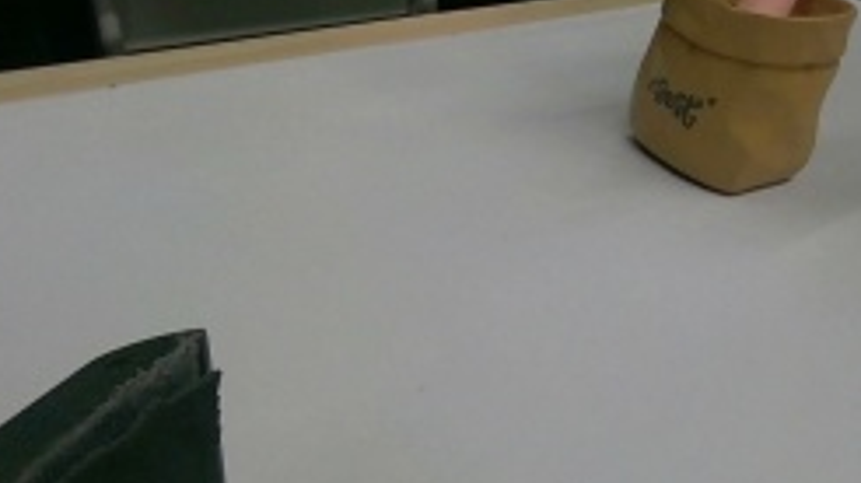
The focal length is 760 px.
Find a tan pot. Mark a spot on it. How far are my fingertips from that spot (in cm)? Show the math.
Where the fingertips would meet: pixel (586, 358), depth ≈ 11.4 cm
Tan pot: pixel (736, 75), depth ≈ 30.0 cm
Forward = object depth - fingertip depth = 30.0 - 11.4 = 18.6 cm
Right of the fingertips ≈ 7.6 cm
Down from the fingertips ≈ -10.0 cm
Straight-line distance = √(forward² + right² + down²) = √(18.6² + 7.6² + (-10.0)²) = 22.4 cm
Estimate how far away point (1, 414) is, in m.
0.194
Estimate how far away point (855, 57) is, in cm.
51.3
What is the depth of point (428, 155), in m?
0.335
